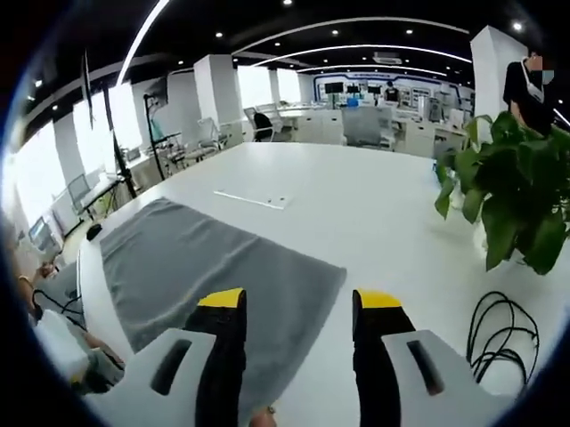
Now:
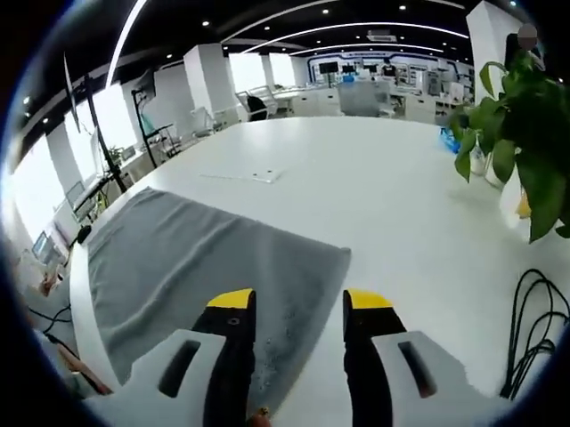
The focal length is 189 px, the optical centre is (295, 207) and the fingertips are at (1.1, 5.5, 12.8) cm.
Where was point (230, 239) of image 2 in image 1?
[252, 255]
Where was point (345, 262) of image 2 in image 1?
[341, 280]
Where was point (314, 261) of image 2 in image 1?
[318, 277]
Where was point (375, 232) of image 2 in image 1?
[365, 257]
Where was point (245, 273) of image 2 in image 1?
[263, 285]
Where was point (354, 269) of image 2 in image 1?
[348, 284]
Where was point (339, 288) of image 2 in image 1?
[335, 300]
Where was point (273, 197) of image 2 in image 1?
[286, 223]
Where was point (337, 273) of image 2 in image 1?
[334, 288]
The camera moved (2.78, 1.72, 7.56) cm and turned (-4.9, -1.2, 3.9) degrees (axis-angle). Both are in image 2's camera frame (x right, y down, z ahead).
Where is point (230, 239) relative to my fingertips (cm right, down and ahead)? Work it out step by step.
Match in image 1: (252, 255)
Lens distortion: small
With the camera's turn undone = (252, 255) rotated by (4.9, 1.2, -3.9) degrees = (260, 241)
Disparity in x = 260 - 230 = 30 px
Pixels from centre = 260 - 295 = -35 px
Depth = (focal length * move right - pixels from centre * move ahead) / disparity = (189 * 2.78 - (-35) * 7.56) / 30 = (525.42 - (-264.6)) / 30 = 790.02 / 30 = 26.3 cm
Right of the camera ~ -9.5 cm
Down from the camera ~ 4.7 cm
Offset = (right, down, depth) - fingertips = (-9.5, 4.7, 26.3) - (1.1, 5.5, 12.8) = (-10.6, -0.8, 13.5) cm
Between the fingers? no
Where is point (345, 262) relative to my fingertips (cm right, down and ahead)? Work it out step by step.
Match in image 1: (341, 280)
Lens distortion: small
With the camera's turn undone = (341, 280) rotated by (4.9, 1.2, -3.9) degrees = (348, 259)
Disparity in x = 348 - 345 = 3 px, too small to triangulate
Depth ~ 19.8 cm
Right of the camera ~ 5.6 cm
Down from the camera ~ 6.2 cm
Offset = (right, down, depth) - fingertips = (5.6, 6.2, 19.8) - (1.1, 5.5, 12.8) = (4.5, 0.7, 7.0) cm
Between the fingers? no
